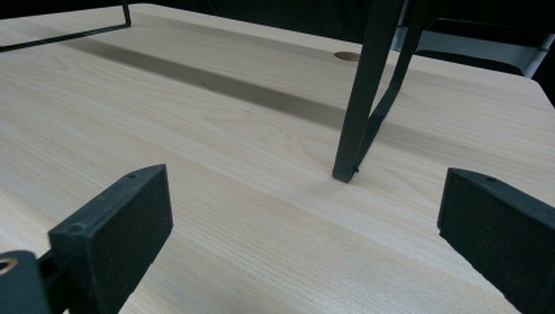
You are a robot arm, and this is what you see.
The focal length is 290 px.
Estimate the real-world distance between point (221, 122) and the shelf leg at (356, 118). Give it in centimetres. No need to be exact.
About 17 cm.

Distance of the shelf leg at (356, 118) from the lens? Give it in centimetres. No need to be exact.
About 24 cm.

Compare point (190, 245) with point (351, 185): which one is closer to the camera?
Point (190, 245).

Give me the range from the camera to point (312, 177). Give it in centimetres. No need to be exact.
About 27 cm.

